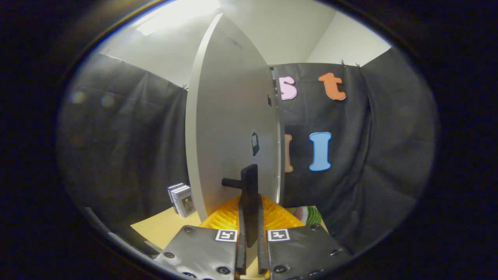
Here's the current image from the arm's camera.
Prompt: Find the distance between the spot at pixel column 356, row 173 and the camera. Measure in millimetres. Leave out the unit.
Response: 707

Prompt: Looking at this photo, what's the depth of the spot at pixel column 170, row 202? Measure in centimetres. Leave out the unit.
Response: 81.1

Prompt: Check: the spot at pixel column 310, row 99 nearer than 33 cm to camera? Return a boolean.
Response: false

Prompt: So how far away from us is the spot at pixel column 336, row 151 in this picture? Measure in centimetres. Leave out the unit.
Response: 75.9

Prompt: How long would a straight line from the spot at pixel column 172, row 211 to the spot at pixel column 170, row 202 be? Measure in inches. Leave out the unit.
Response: 4.5

